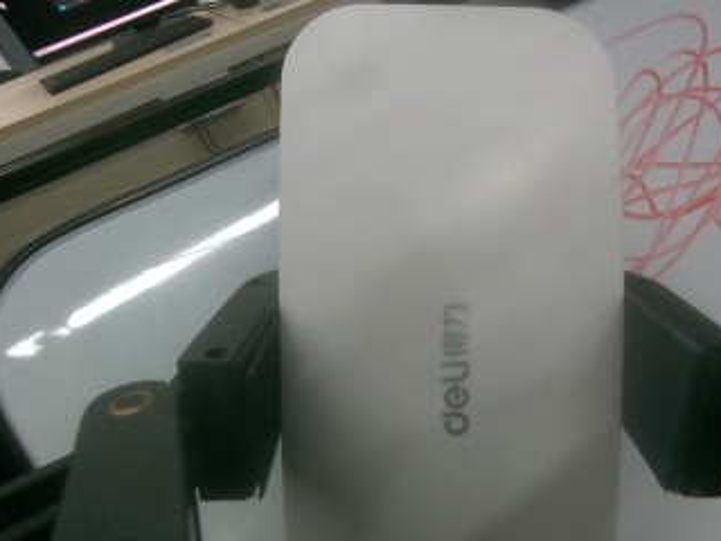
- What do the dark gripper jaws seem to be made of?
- Black plastic
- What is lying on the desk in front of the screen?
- A black keyboard
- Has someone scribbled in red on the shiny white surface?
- Yes, there are looping red scribbles on it.
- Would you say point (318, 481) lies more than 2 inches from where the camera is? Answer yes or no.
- yes
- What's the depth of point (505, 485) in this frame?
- In this image, the depth of point (505, 485) is roughly 3.3 inches.
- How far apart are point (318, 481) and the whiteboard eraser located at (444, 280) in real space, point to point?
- The estimated distance from the whiteboard eraser located at (444, 280) to point (318, 481) is 1.7 inches.
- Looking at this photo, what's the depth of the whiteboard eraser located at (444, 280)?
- Along the camera's viewing axis, the whiteboard eraser located at (444, 280) is 3.4 inches out.
